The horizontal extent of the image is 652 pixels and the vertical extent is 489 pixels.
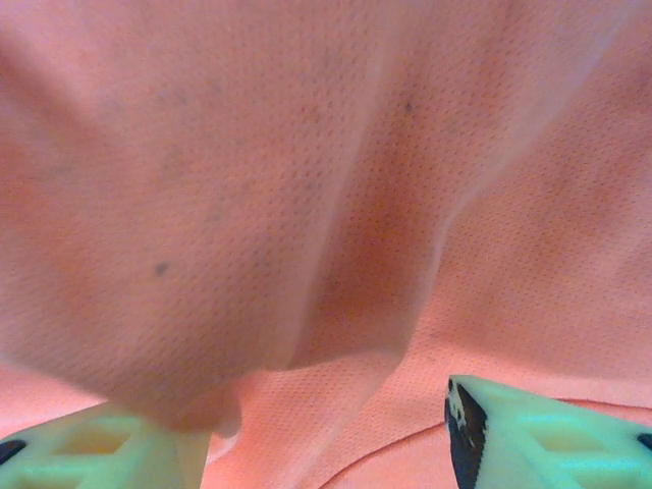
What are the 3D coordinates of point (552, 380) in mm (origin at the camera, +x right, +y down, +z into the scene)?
(64, 37, 109)

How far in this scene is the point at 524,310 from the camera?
0.102 m

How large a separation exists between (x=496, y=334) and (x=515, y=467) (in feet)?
0.157

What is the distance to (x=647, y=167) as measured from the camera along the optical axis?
8.9 centimetres

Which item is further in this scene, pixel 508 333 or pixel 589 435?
pixel 508 333

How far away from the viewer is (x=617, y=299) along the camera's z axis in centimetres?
10.0

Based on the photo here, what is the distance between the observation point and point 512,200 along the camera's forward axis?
9.5cm

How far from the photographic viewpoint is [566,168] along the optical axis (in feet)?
0.305

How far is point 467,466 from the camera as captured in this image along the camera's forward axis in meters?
0.081

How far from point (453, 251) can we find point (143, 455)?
7.7 centimetres

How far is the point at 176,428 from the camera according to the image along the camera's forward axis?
7.4 cm

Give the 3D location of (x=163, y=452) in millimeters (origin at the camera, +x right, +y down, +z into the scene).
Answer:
(-27, 36, 69)

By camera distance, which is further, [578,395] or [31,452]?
[578,395]

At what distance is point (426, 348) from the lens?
10.6 cm

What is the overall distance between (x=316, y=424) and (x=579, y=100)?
96 mm

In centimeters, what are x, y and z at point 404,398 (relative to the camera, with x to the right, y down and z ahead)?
(2.3, 4.2, 11.0)

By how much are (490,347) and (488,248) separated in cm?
2.8

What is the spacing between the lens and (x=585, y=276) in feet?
0.323

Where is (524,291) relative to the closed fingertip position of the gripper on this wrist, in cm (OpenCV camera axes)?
(5.0, -2.3, 0.8)

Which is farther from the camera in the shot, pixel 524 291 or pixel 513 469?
pixel 524 291

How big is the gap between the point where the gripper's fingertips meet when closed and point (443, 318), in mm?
36

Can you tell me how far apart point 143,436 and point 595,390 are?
0.374 ft

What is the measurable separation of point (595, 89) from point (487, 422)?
0.247 ft

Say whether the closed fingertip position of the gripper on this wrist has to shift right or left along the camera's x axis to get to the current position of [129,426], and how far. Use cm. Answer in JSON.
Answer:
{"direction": "left", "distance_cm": 3.5}
